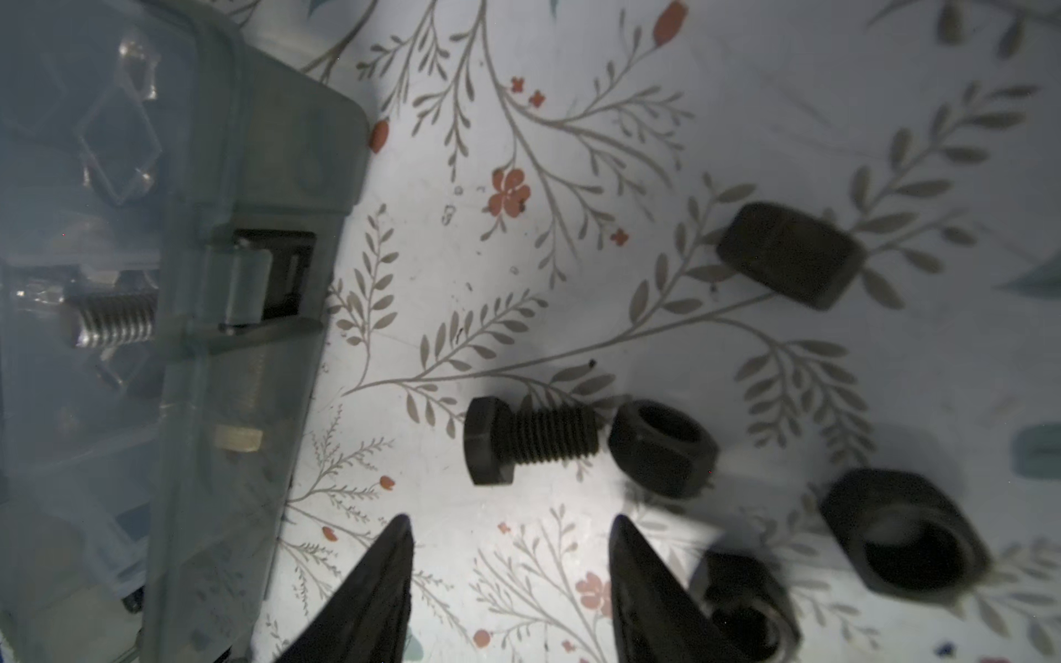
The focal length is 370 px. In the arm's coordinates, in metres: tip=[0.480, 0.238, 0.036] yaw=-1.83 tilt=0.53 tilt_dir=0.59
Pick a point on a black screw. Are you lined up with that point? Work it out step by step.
Black screw: pixel (528, 442)
Spot straight below the gripper: (537, 488)
Gap right in the picture ~ 0.001 m
Gap up in the picture ~ 0.019 m
Picture right, in the arm's axes = (cos(yaw), sin(yaw)) = (cos(-1.83), sin(-1.83)) = (-0.256, -0.967)
Picture up, in the arm's axes = (-sin(yaw), cos(yaw)) = (0.967, -0.256)
Move = gap right * picture right + gap up * picture up = 0.001 * (-0.256, -0.967) + 0.019 * (0.967, -0.256) = (0.018, -0.006) m
Goal = tip + move = (0.480, 0.238) + (0.018, -0.006) = (0.498, 0.232) m
Length of the move = sqrt(0.018**2 + (-0.006)**2) = 0.019 m
Lined up (within 0.02 m)? 0.019 < 0.02, so yes
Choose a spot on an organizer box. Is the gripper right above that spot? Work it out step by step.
Organizer box: pixel (189, 402)
Spot straight below the gripper: (537, 488)
Gap right in the picture ~ -0.080 m
Gap up in the picture ~ 0.031 m
Picture right, in the arm's axes = (cos(yaw), sin(yaw)) = (cos(-1.83), sin(-1.83)) = (-0.256, -0.967)
Picture up, in the arm's axes = (-sin(yaw), cos(yaw)) = (0.967, -0.256)
Move = gap right * picture right + gap up * picture up = -0.080 * (-0.256, -0.967) + 0.031 * (0.967, -0.256) = (0.050, 0.069) m
Goal = tip + move = (0.480, 0.238) + (0.050, 0.069) = (0.530, 0.307) m
Length of the move = sqrt(0.050**2 + 0.069**2) = 0.085 m
Lined up (within 0.02 m)? 0.085 >= 0.02, so no
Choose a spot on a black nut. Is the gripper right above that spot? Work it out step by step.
Black nut: pixel (661, 448)
Spot straight below the gripper: (537, 488)
Gap right in the picture ~ 0.035 m
Gap up in the picture ~ 0.027 m
Picture right, in the arm's axes = (cos(yaw), sin(yaw)) = (cos(-1.83), sin(-1.83)) = (-0.256, -0.967)
Picture up, in the arm's axes = (-sin(yaw), cos(yaw)) = (0.967, -0.256)
Move = gap right * picture right + gap up * picture up = 0.035 * (-0.256, -0.967) + 0.027 * (0.967, -0.256) = (0.017, -0.041) m
Goal = tip + move = (0.480, 0.238) + (0.017, -0.041) = (0.497, 0.197) m
Length of the move = sqrt(0.017**2 + (-0.041)**2) = 0.044 m
Lined up (within 0.02 m)? 0.044 >= 0.02, so no
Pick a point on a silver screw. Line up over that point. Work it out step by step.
Silver screw: pixel (115, 327)
Spot straight below the gripper: (537, 488)
Gap right in the picture ~ -0.115 m
Gap up in the picture ~ 0.047 m
Picture right, in the arm's axes = (cos(yaw), sin(yaw)) = (cos(-1.83), sin(-1.83)) = (-0.256, -0.967)
Picture up, in the arm's axes = (-sin(yaw), cos(yaw)) = (0.967, -0.256)
Move = gap right * picture right + gap up * picture up = -0.115 * (-0.256, -0.967) + 0.047 * (0.967, -0.256) = (0.075, 0.099) m
Goal = tip + move = (0.480, 0.238) + (0.075, 0.099) = (0.555, 0.337) m
Length of the move = sqrt(0.075**2 + 0.099**2) = 0.124 m
Lined up before the move (within 0.02 m)? 0.124 >= 0.02, so no
